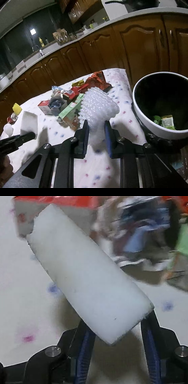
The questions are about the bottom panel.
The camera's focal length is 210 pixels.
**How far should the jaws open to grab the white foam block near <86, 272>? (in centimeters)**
2.9 centimeters.

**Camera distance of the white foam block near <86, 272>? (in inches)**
3.7 inches.

